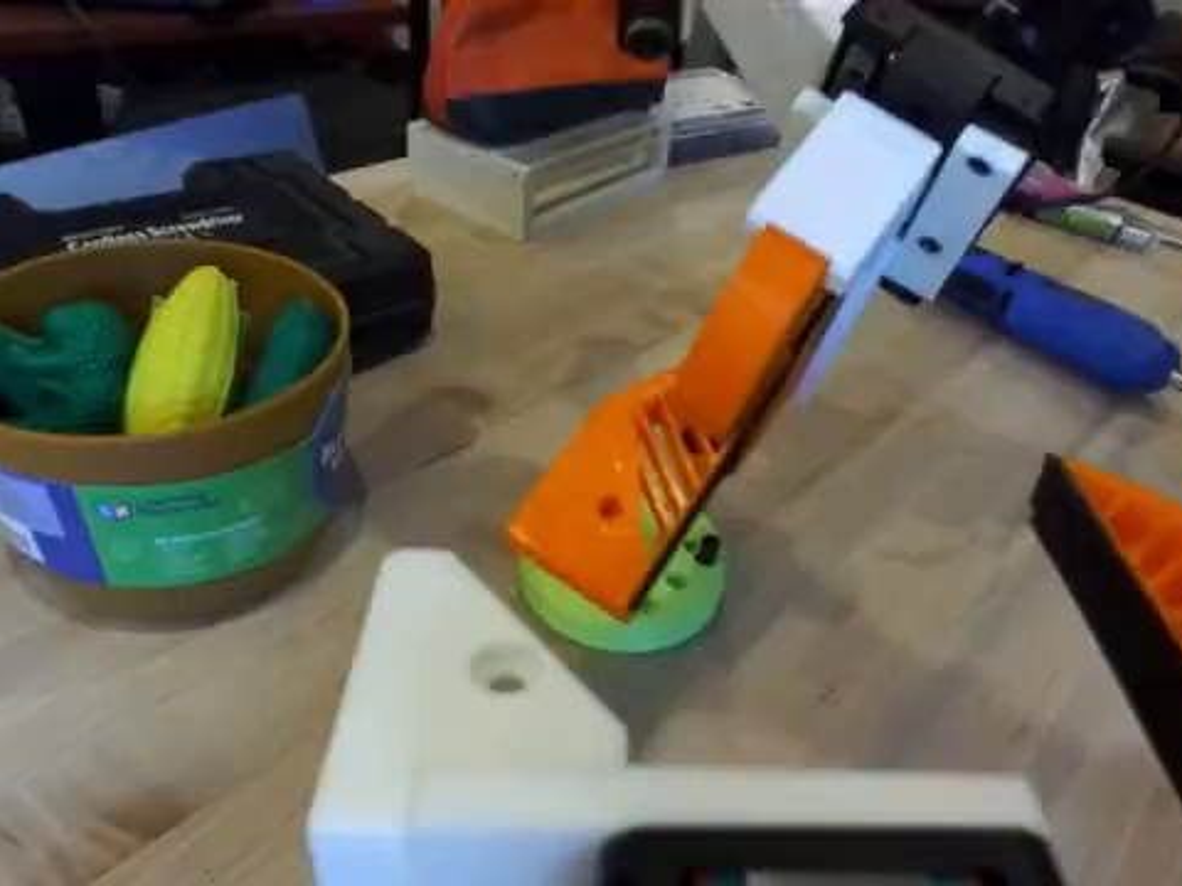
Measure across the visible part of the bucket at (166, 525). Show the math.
Real size ≈ 15.2 cm
Edge pixels: (132, 244), (132, 623)
Size in pixels = 623 - 244 = 379 px
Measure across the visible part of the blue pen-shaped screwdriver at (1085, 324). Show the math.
Real size ≈ 4.5 cm
Edge pixels: (1064, 365), (1098, 300)
Size in pixels = √((1098 - 1064)² + (365 - 300)²) = 73 px
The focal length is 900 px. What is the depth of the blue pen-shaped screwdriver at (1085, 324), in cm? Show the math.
Depth = focal length × real size / size in pixels = 900 × 4.5 / 73 = 55.5 cm
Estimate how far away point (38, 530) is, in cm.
30.0
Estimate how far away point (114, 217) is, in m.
0.46
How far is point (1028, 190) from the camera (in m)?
0.79
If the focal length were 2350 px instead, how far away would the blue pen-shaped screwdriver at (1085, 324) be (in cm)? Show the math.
Depth = focal length × real size / size in pixels = 2350 × 4.5 / 73 = 144.9 cm
